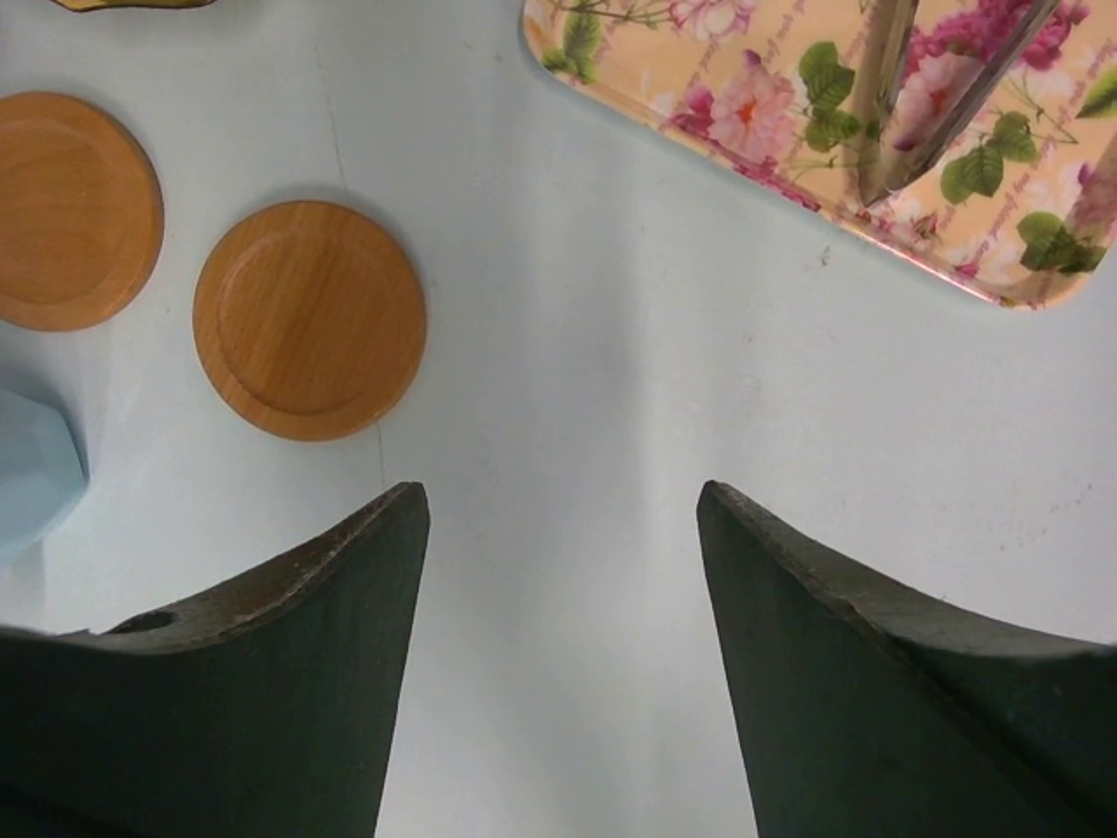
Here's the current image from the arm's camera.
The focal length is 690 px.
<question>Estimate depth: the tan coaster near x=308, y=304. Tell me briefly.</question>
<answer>25.4 centimeters.</answer>
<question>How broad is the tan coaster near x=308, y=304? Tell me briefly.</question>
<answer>It's about 8.8 centimeters across.</answer>
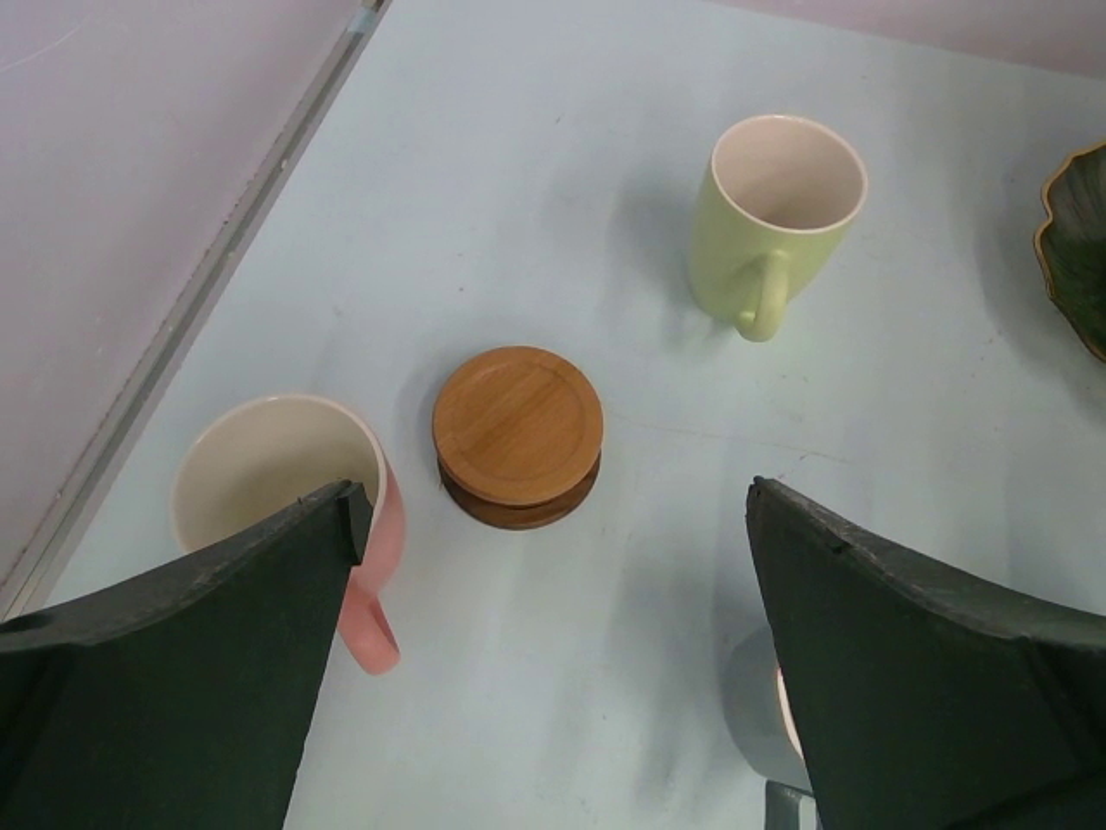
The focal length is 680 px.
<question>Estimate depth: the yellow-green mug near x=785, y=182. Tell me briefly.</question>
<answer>38.1 centimeters.</answer>
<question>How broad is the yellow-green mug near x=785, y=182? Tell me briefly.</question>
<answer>It's about 7.5 centimeters across.</answer>
